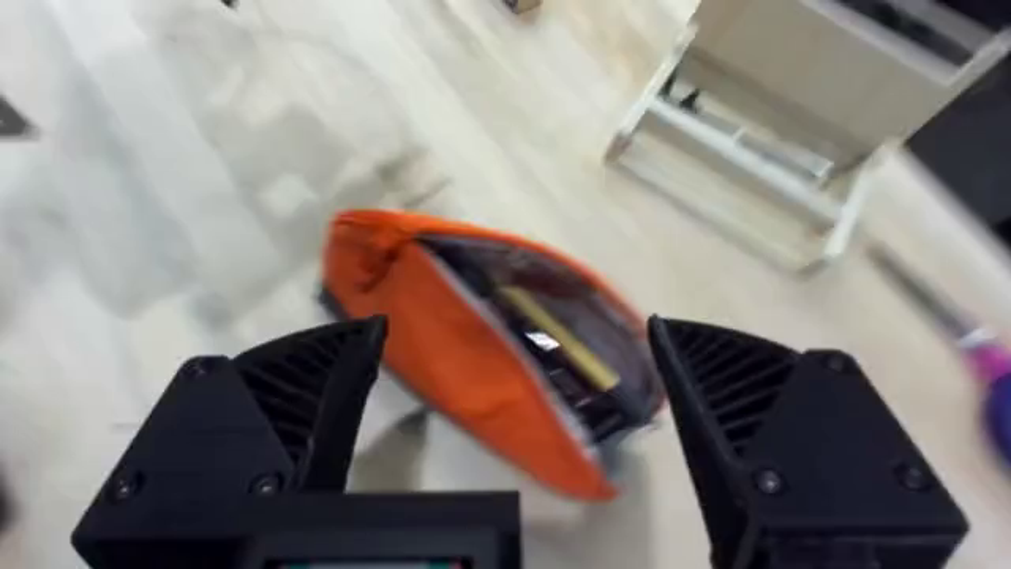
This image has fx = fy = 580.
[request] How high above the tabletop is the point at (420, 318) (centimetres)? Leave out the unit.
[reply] 6.4
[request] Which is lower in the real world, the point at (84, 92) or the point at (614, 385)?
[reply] point at (84, 92)
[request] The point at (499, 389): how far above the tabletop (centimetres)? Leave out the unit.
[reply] 6.6
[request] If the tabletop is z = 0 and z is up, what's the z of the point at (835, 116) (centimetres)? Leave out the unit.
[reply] 5.3
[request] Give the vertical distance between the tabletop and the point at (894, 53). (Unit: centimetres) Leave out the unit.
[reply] 11.2
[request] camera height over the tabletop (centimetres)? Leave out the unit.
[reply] 38.9
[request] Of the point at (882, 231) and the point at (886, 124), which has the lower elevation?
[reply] point at (882, 231)
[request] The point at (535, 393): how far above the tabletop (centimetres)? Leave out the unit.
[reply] 8.0
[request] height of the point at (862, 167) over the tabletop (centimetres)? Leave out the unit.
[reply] 3.9
